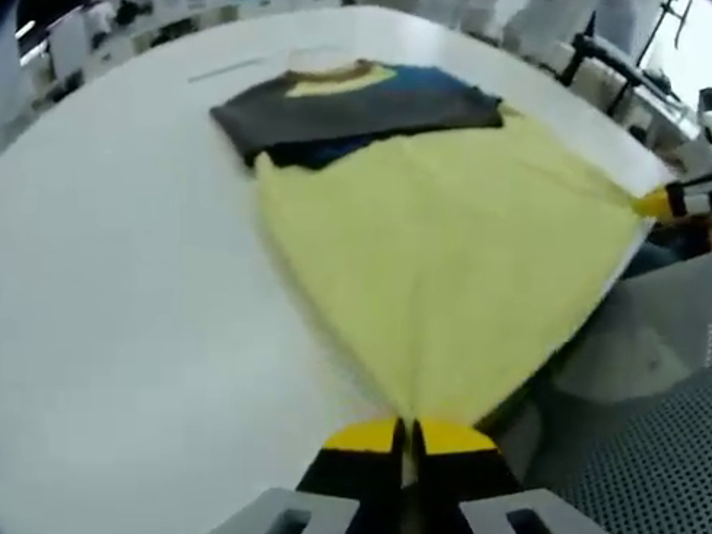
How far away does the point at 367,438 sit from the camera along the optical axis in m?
0.092

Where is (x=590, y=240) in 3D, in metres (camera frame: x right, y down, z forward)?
(0.189, -0.025, 0.200)

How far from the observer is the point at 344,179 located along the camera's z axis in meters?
0.219

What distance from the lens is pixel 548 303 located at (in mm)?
160

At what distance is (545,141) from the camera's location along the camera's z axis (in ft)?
0.975

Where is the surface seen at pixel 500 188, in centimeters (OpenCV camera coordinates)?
(11.3, -6.5, 22.4)

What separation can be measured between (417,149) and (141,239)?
0.765 ft

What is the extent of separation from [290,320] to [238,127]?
8.06 inches

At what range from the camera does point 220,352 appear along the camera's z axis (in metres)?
0.148

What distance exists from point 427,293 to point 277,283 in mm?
84

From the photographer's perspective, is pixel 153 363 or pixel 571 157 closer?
pixel 153 363

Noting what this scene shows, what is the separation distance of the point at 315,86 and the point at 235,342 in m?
0.307

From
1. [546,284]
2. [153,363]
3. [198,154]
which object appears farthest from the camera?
[198,154]

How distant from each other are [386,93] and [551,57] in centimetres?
473.8

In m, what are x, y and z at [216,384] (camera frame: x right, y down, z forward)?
(-0.073, 0.058, 0.138)

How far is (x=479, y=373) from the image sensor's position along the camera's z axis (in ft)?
0.435

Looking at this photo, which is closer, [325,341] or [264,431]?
[264,431]

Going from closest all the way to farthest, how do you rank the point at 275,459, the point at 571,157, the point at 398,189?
1. the point at 275,459
2. the point at 398,189
3. the point at 571,157

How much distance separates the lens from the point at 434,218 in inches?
7.71

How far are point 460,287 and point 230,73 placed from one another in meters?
0.459

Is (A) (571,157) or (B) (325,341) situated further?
(A) (571,157)

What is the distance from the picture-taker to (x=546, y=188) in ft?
0.769

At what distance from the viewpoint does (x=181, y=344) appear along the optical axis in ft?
0.491
